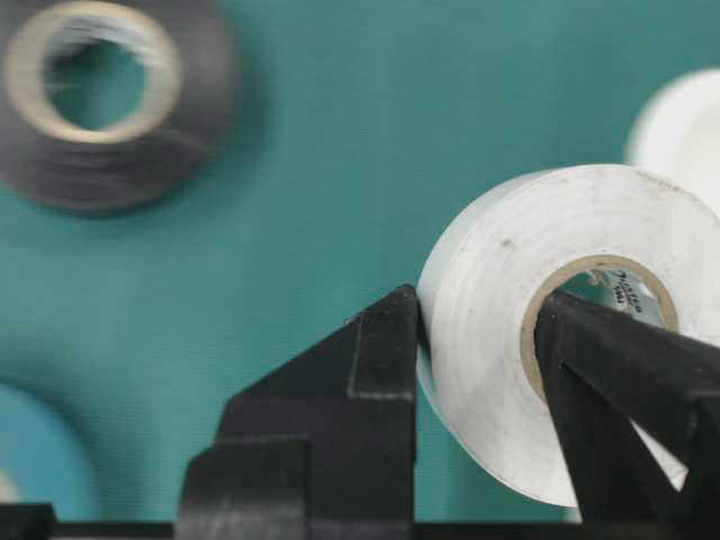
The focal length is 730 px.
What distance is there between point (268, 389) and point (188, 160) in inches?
4.43

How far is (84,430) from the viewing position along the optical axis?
0.195 meters

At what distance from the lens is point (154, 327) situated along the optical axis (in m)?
0.201

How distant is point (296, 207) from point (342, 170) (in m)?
0.018

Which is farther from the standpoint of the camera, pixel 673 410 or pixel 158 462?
pixel 158 462

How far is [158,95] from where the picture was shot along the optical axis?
7.43 inches

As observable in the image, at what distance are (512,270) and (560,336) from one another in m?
0.020

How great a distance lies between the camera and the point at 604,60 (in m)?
0.246

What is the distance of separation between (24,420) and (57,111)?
0.083 metres

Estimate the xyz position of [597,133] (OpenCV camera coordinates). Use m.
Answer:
(0.080, -0.049, 0.243)

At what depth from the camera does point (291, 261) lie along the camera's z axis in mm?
213

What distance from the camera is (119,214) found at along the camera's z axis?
0.201 meters

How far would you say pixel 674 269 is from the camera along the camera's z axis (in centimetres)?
15.4

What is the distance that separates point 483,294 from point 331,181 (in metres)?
0.083

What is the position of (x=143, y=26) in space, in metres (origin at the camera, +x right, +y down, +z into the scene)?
(-0.055, -0.066, 0.189)

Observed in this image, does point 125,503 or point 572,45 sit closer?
point 125,503

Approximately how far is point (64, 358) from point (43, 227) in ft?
0.116

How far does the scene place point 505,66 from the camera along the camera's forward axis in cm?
23.6

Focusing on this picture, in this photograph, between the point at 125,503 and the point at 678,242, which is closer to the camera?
the point at 678,242

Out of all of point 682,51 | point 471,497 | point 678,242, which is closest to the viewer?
point 678,242

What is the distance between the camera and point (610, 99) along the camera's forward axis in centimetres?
24.5

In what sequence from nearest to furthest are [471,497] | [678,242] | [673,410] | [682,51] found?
[673,410] < [678,242] < [471,497] < [682,51]

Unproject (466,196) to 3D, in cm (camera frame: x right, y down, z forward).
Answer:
(3.5, -2.6, 22.9)
